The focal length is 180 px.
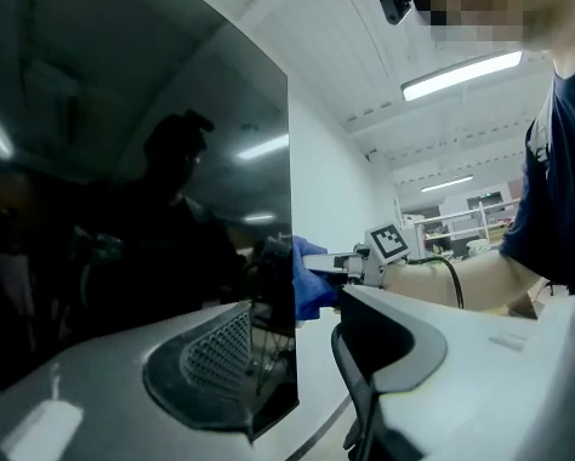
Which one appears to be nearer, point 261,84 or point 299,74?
point 261,84

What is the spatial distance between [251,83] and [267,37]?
1444 mm

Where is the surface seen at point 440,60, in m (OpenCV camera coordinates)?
(1.483, -1.582, 0.954)

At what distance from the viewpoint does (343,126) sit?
6.881 feet

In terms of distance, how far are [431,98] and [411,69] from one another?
42.6 centimetres

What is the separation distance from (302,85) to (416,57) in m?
1.161

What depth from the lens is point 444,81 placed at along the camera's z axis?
88.4cm

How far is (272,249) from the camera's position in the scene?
28.4 centimetres

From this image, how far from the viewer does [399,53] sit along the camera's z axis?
3.360 ft

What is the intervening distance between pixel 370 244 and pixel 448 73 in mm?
1719

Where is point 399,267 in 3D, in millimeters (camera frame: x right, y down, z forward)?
(183, 66, 275)

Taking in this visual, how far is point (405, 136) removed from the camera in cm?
227.6

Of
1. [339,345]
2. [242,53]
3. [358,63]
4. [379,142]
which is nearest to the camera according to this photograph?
[242,53]

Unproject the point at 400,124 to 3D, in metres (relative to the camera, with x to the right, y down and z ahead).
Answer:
(1.575, -1.431, 2.007)

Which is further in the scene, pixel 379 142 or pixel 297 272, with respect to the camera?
pixel 379 142

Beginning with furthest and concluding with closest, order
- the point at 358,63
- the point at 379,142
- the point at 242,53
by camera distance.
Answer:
1. the point at 379,142
2. the point at 358,63
3. the point at 242,53

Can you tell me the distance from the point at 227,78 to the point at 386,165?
10.818ft

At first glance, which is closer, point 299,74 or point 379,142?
point 299,74

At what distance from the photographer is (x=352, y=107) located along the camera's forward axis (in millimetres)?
1801

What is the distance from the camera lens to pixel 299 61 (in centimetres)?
123.1

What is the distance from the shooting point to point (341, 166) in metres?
1.750

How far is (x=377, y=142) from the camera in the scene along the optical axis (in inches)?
97.90

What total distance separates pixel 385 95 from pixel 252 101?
2156 millimetres
